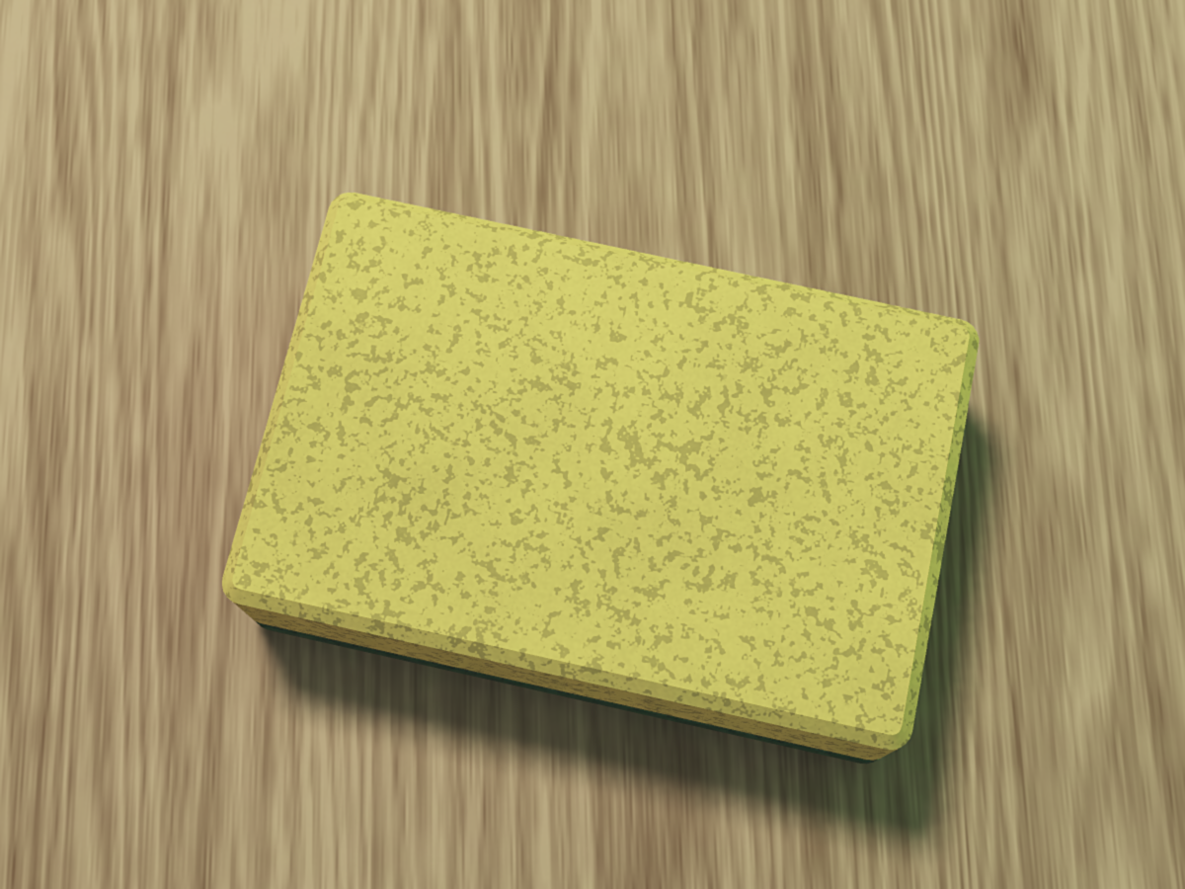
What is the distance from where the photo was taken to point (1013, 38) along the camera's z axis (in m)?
0.313

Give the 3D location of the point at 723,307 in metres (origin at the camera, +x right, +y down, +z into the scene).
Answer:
(0.021, -0.022, 0.269)

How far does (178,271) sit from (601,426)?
88mm

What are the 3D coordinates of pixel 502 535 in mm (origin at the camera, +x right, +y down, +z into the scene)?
(-14, 14, 259)

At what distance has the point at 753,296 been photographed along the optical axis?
27.0cm

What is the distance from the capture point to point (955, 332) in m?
0.268

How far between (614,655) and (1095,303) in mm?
112

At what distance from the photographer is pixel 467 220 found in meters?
0.274

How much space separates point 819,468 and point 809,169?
0.227 ft

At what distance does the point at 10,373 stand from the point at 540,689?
109mm

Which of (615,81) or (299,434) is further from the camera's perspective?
(615,81)

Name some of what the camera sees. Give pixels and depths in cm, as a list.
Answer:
- sponge (609, 477): 26.2 cm

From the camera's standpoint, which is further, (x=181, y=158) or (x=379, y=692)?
(x=181, y=158)

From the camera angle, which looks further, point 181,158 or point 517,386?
point 181,158

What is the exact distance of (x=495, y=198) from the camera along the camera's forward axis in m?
0.304

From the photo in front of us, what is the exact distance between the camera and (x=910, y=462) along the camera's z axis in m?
0.262

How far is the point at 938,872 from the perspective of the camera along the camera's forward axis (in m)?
0.273

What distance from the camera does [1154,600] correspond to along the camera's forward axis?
285mm
